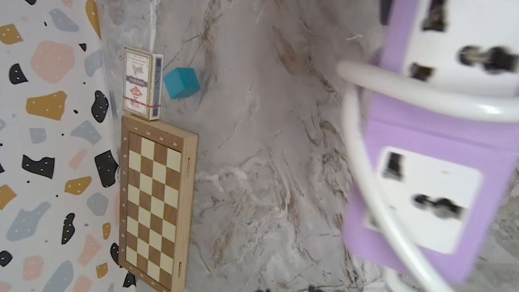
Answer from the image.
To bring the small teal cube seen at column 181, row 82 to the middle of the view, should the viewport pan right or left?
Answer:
left
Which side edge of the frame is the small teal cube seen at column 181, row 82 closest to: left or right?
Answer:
left
